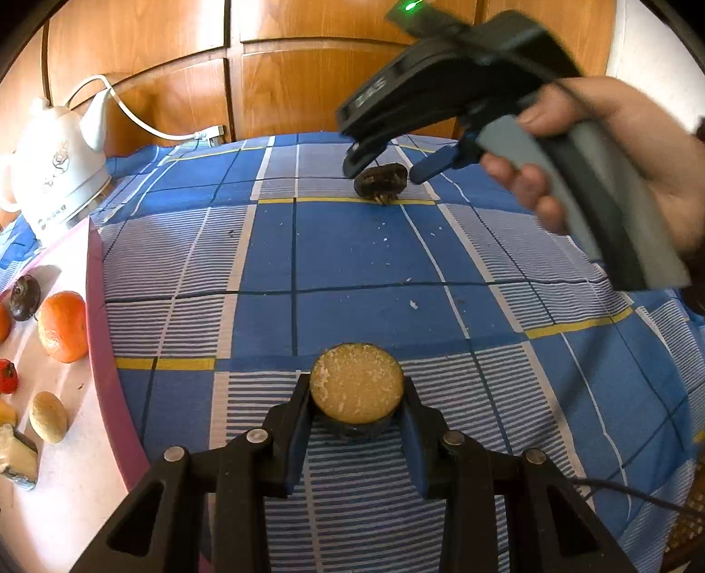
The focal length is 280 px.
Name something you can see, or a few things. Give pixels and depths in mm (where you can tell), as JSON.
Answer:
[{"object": "pink tray", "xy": [102, 312]}, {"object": "dark-skinned fruit slice", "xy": [356, 384], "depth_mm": 101}]

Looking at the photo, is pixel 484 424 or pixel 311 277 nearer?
pixel 484 424

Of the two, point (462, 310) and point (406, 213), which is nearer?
point (462, 310)

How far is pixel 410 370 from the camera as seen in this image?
0.430 feet

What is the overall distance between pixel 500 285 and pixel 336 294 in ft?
0.39

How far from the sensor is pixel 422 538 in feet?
0.24

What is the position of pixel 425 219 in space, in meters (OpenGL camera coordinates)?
(0.063, 0.058, -0.233)

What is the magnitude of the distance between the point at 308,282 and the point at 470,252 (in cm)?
12.7

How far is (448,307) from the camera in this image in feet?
0.54

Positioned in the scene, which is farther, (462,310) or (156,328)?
(462,310)

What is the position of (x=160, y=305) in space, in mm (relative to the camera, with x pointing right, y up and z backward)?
(-119, -9, -144)

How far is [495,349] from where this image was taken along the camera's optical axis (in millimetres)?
143

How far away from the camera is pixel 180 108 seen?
1.042 feet

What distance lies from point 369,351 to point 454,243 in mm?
140

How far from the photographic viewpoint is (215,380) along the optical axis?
4.58 inches

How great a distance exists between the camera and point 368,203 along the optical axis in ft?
0.79

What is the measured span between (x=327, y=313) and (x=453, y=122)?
18.31 inches

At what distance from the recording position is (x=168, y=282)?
0.16m
